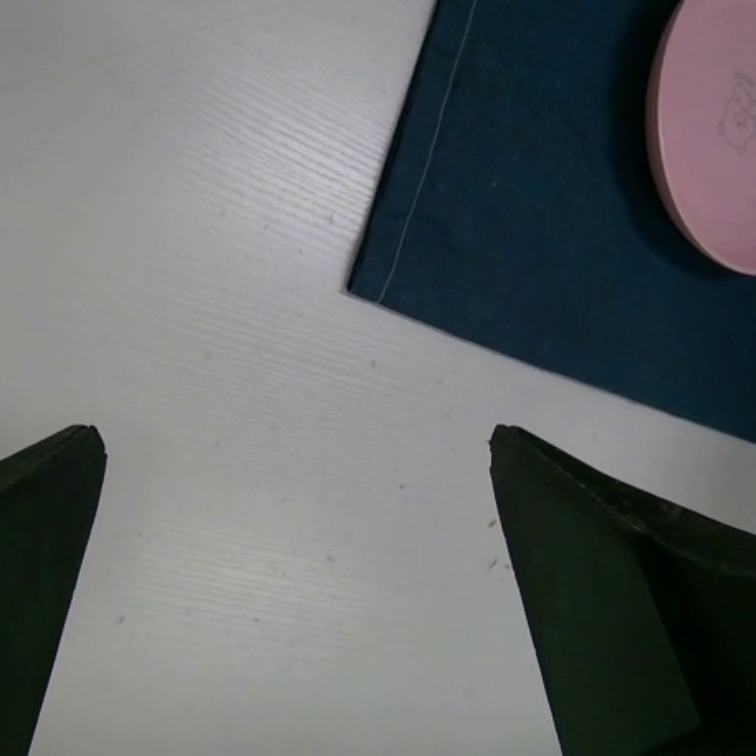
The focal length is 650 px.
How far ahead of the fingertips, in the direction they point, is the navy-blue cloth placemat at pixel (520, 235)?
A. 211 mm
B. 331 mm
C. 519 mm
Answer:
A
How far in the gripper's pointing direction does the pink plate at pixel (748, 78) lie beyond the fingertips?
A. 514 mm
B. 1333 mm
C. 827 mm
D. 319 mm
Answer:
D
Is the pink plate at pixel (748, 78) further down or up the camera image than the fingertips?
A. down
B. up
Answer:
B
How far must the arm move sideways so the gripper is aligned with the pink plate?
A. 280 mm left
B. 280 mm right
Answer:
B
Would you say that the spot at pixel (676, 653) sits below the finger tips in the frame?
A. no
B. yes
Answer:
B
